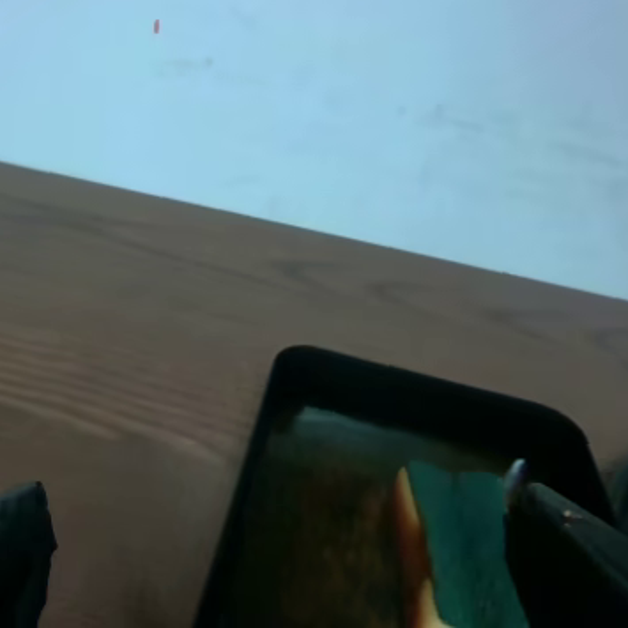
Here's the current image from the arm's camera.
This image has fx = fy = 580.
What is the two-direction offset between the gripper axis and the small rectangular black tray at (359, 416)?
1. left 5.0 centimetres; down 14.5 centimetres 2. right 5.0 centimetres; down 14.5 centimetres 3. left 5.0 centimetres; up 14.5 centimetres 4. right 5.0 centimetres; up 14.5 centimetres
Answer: 2.
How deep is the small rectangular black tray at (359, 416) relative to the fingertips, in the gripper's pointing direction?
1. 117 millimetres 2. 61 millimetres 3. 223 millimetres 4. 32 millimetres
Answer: 3.
